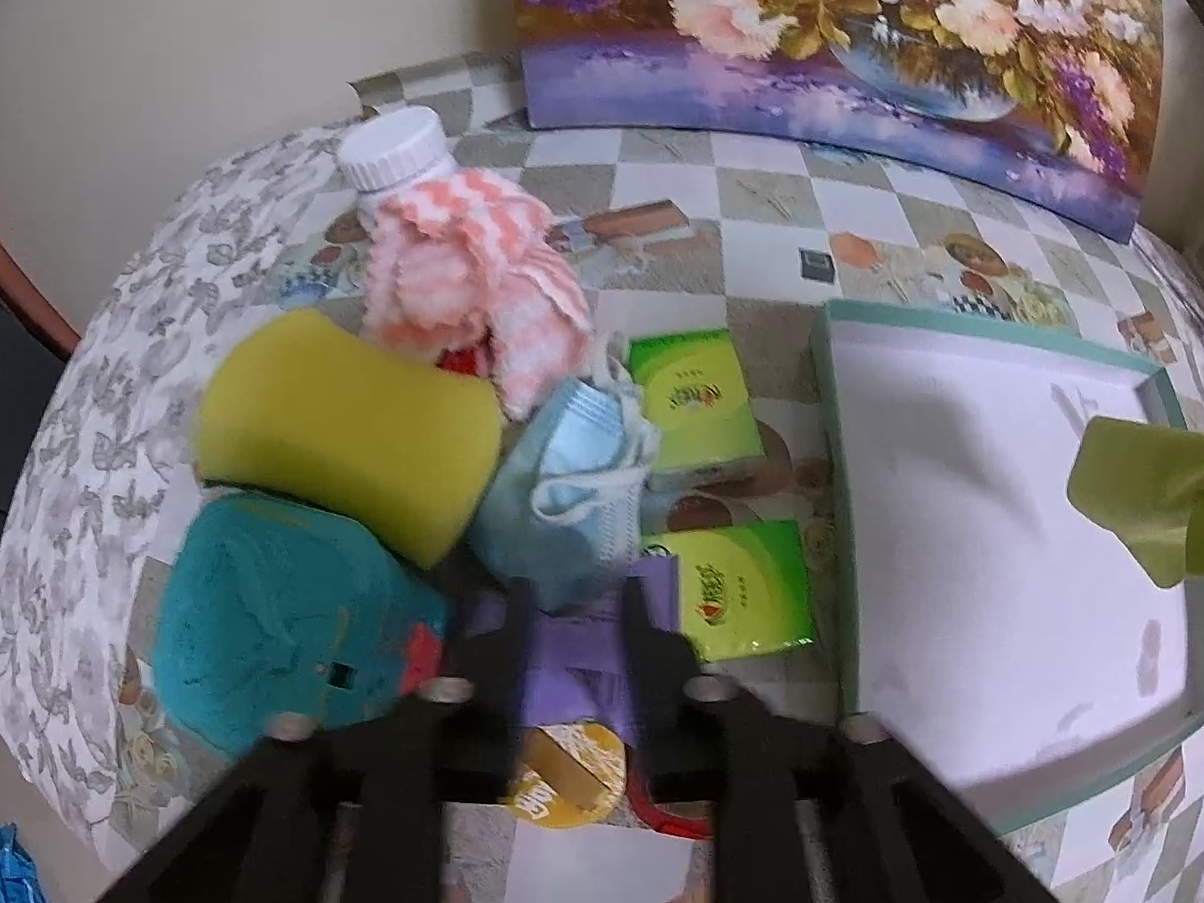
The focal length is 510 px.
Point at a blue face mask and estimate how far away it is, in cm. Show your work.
Position in the image: (564, 489)
Opposite edges: (516, 441), (640, 530)
Size in the image = √((640 − 516)² + (530 − 441)²) = 153 px
True size ≈ 5.3 cm
Depth = focal length × true size ÷ size in the image = 510 × 5.3 ÷ 153 = 17.7 cm
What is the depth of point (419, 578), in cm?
15.9
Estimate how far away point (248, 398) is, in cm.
12.9
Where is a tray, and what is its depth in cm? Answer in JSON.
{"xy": [992, 555], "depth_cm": 16.9}
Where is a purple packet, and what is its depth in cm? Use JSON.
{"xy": [573, 655], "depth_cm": 13.1}
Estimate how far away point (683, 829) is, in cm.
13.8
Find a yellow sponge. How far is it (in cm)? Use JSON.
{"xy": [346, 430], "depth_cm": 14.2}
